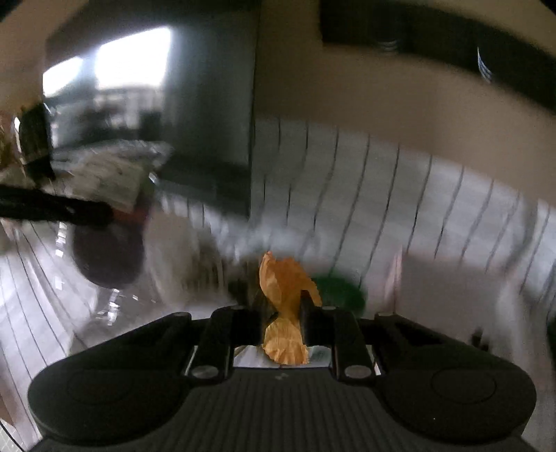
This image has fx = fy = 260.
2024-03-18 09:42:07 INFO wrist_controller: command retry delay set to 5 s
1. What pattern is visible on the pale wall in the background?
The pale wall has a pattern of tiles separated by thin lines.
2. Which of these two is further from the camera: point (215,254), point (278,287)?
I think point (215,254).
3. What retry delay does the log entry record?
The log entry records a retry delay of 5 s.
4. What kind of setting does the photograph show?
The photograph shows a dim indoor area with a cluttered surface in front of a wall.
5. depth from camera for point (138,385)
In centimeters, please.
Roughly 4.7 centimetres from the viewpoint.
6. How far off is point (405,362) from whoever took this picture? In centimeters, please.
5.7 centimetres or so.
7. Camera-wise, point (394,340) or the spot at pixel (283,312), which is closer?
That's point (394,340).
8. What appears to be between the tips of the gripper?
A small orange and tan object
